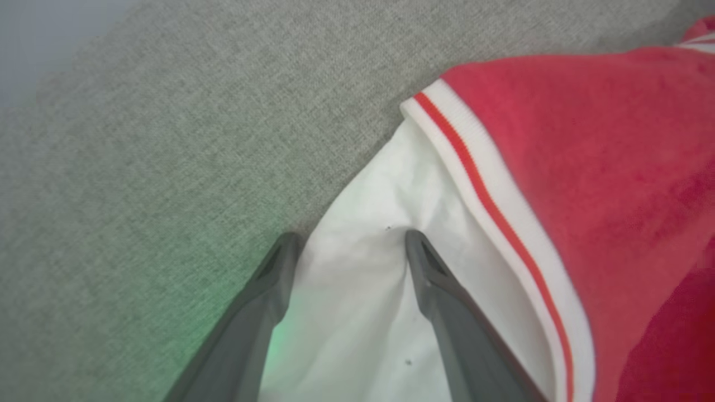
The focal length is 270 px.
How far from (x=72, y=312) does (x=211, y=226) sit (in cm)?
5.9

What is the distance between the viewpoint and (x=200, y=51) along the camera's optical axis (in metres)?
0.10

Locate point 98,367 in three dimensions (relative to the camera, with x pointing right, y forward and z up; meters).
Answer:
(-0.093, 0.094, -0.064)

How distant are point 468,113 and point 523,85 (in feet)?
0.07

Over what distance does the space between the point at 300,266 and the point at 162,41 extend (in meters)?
0.10

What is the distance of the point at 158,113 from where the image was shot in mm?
101

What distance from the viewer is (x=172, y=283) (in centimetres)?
9.9

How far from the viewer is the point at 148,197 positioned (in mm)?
100

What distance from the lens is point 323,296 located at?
0.10 metres

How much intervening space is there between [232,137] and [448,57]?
8.9cm

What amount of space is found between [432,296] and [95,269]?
0.12 m

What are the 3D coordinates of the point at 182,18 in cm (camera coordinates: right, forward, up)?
(-6.6, 10.3, 6.7)

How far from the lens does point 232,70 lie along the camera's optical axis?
0.10 metres

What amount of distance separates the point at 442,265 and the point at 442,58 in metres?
0.08

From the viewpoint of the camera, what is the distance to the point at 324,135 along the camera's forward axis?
10.7cm

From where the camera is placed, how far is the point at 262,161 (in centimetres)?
10.4

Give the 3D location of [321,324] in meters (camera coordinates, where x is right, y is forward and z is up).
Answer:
(-0.012, 0.096, -0.046)

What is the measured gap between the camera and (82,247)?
0.10 metres
